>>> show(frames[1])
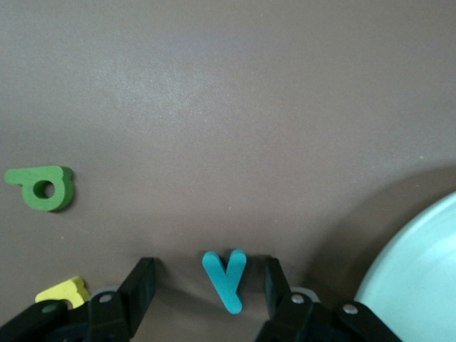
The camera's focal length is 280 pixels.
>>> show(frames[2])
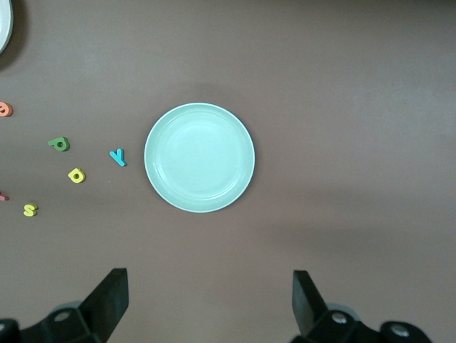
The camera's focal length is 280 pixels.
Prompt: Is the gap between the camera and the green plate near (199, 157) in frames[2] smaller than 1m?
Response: yep

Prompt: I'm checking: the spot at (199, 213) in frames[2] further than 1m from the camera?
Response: nope

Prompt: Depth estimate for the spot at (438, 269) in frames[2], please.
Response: Approximately 0.560m.

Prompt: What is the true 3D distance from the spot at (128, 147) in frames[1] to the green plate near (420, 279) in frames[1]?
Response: Straight line: 0.173m.

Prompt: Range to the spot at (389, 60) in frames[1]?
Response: The depth is 0.152m.

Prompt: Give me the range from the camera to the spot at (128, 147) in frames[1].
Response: The camera is 0.155m from the spot at (128, 147) in frames[1].

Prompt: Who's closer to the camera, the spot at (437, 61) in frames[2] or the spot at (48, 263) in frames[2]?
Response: The spot at (437, 61) in frames[2], it seems.

